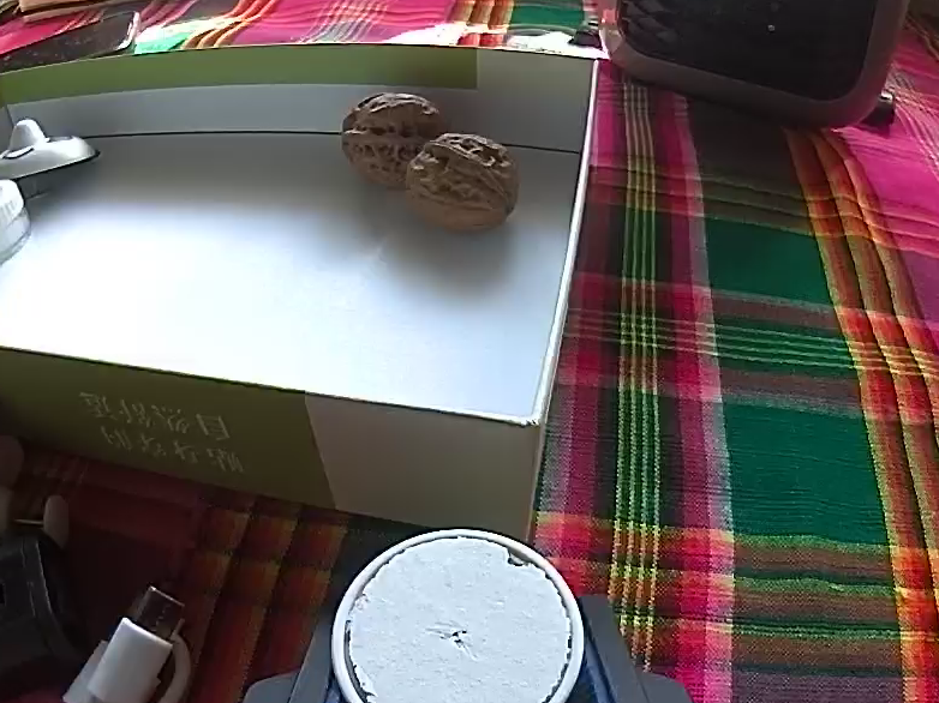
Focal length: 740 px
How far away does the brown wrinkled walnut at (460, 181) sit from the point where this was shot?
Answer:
about 18.2 centimetres
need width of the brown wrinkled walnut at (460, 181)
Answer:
about 2.9 centimetres
